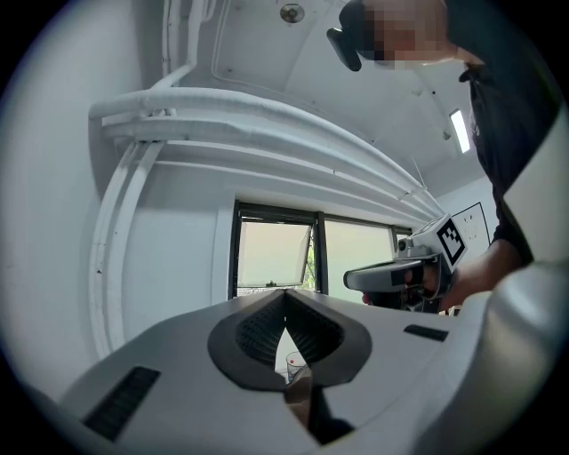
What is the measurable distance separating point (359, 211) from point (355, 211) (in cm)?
6.2

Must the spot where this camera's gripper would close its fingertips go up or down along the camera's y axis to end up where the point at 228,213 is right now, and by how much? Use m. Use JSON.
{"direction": "up", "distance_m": 0.144}

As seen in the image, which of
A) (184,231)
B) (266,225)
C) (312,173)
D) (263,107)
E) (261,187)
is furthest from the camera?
(266,225)

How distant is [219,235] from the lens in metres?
0.852

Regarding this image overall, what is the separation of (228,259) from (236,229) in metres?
0.379

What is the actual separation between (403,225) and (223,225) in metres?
3.053

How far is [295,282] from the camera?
5.252ft

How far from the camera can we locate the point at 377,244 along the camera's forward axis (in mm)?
1941

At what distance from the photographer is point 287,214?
1385 millimetres

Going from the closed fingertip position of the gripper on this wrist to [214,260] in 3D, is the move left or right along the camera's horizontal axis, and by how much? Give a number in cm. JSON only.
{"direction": "left", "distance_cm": 46.4}

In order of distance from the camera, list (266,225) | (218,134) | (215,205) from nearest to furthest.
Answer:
(218,134) < (215,205) < (266,225)

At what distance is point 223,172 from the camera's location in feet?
3.212

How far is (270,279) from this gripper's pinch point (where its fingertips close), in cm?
150.2

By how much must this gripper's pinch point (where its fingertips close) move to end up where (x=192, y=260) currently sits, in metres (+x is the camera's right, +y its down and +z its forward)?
(-0.606, 0.170, 0.646)

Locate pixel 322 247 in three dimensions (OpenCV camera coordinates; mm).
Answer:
(408, 230, 1425)

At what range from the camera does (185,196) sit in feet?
2.728

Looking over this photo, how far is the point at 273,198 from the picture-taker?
1.196m

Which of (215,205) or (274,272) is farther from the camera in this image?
(274,272)

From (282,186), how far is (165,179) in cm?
94.8

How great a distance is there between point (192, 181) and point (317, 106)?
1.947 metres

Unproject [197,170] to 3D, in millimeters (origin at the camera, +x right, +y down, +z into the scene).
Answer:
(-688, -446, 909)

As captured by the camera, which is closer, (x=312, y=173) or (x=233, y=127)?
(x=233, y=127)

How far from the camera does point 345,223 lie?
1745mm

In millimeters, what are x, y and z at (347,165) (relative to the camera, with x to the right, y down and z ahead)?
(534, -522, 1034)

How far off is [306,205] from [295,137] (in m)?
0.673

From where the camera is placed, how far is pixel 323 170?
3.885 ft
